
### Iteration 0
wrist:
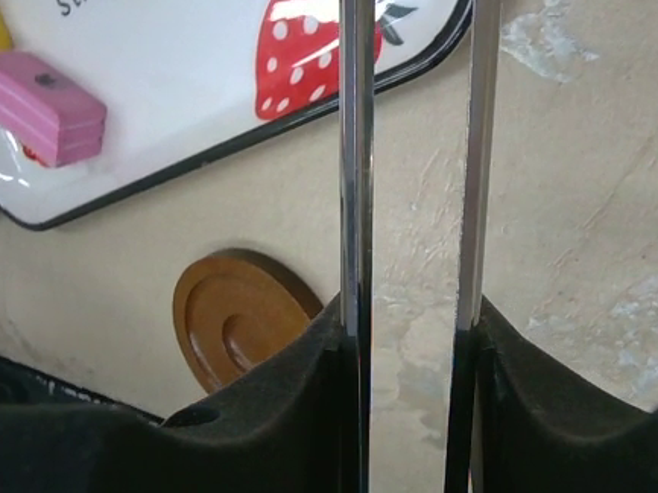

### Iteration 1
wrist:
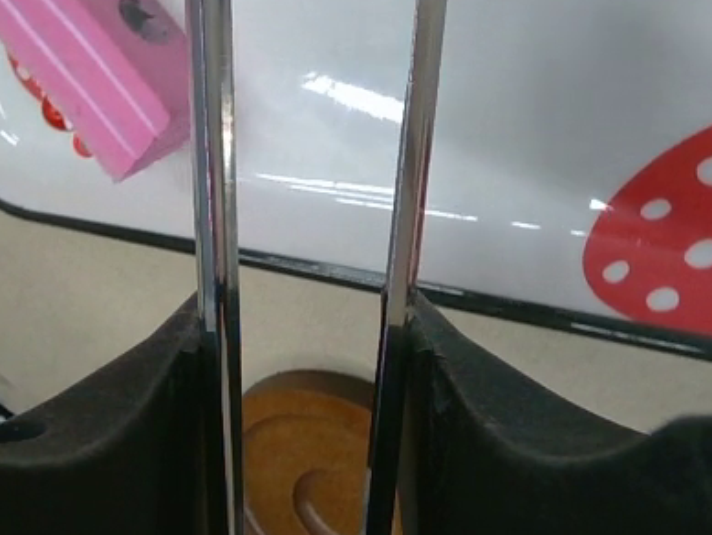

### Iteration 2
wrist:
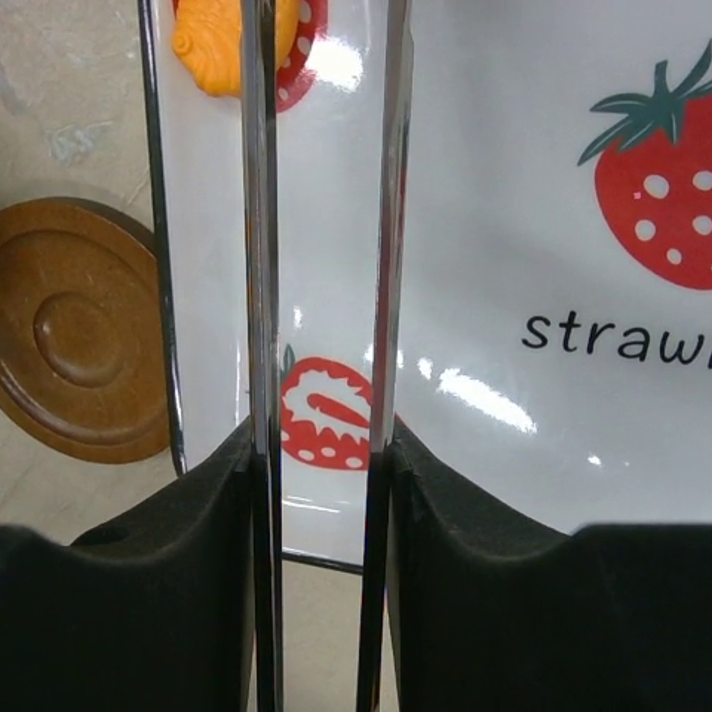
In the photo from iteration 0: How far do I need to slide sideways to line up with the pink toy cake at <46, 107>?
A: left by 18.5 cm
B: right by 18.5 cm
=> A
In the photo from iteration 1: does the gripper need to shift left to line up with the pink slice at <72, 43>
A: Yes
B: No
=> A
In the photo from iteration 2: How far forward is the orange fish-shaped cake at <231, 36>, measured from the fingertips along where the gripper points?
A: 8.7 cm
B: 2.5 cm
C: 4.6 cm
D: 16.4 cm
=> A
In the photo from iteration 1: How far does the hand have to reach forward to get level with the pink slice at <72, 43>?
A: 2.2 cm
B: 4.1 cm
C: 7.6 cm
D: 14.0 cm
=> C
